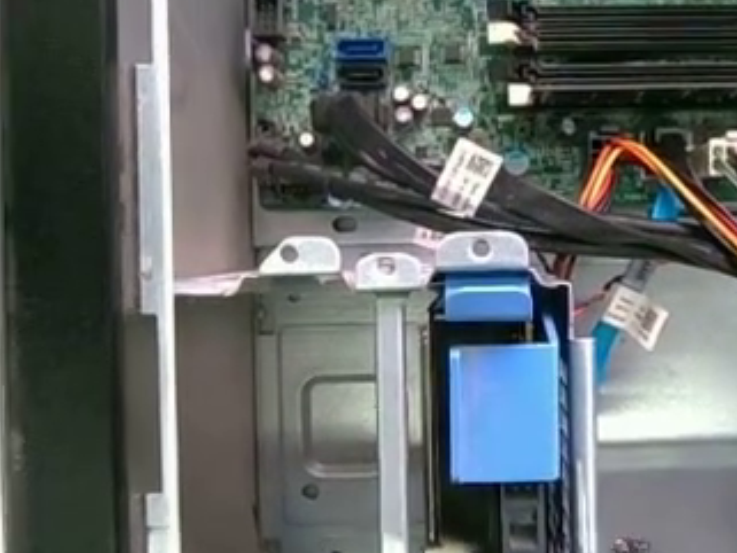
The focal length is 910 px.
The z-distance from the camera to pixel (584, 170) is 30.3 cm.
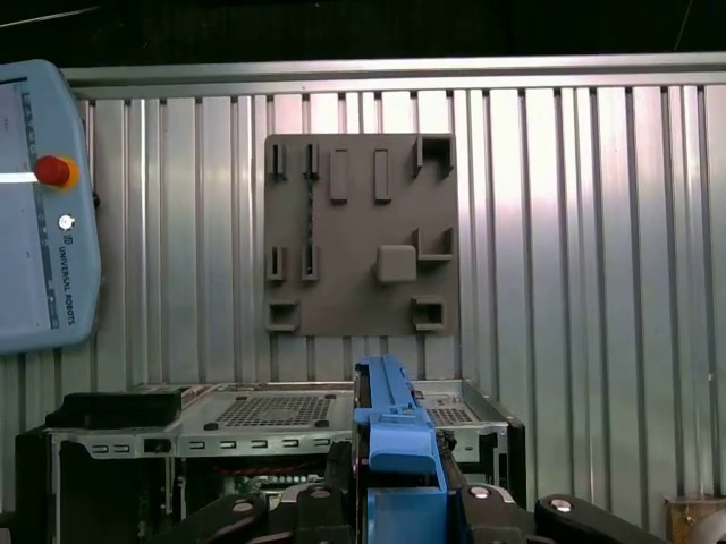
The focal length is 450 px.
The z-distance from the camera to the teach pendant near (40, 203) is 45.1 cm.
